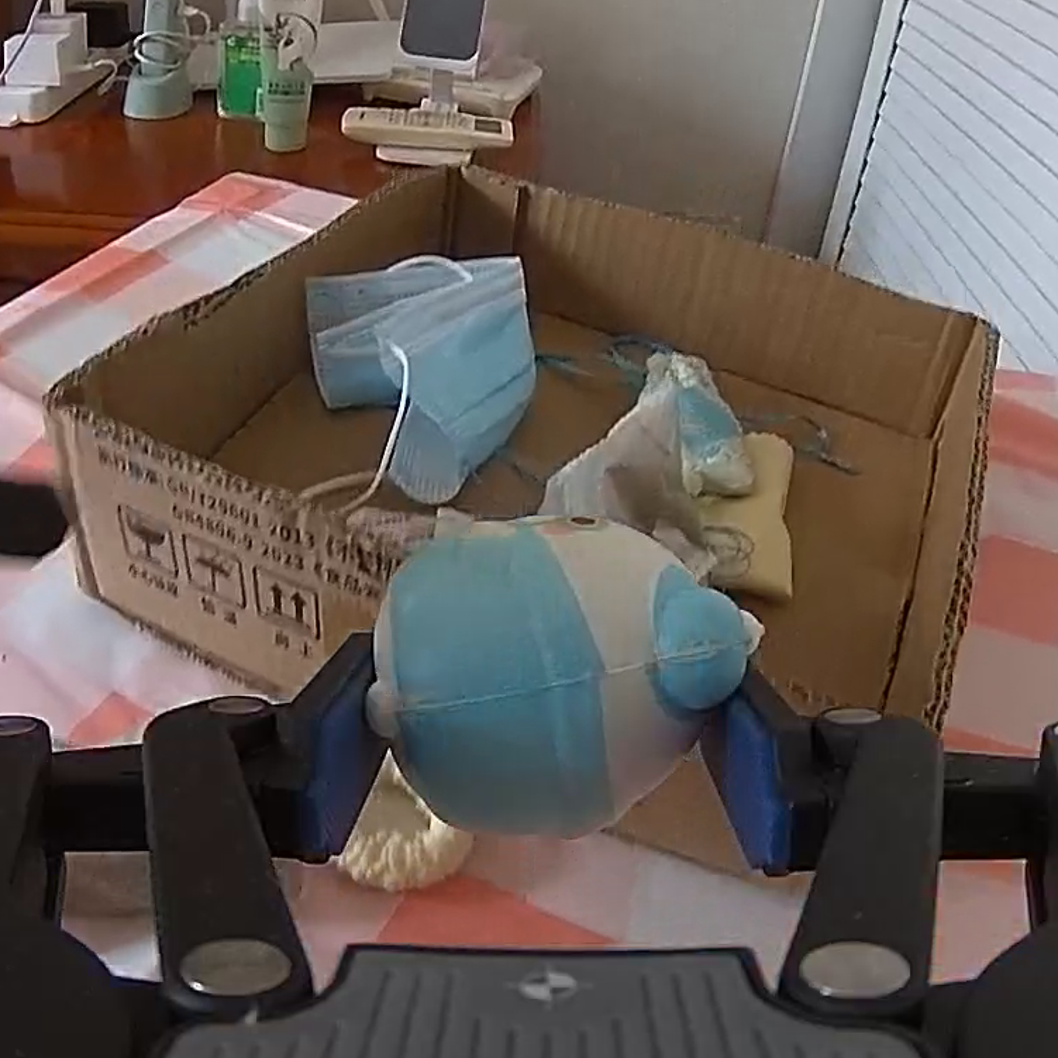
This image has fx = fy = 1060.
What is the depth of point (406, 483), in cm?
33.2
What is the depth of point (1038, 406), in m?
0.474
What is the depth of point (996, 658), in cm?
33.3
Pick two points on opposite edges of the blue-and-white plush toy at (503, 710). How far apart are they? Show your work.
Real size ≈ 4.6 cm
Edges: (429, 805), (641, 534)
Size in the image = sqrt((641 - 429)^2 + (805 - 534)^2) = 344 px
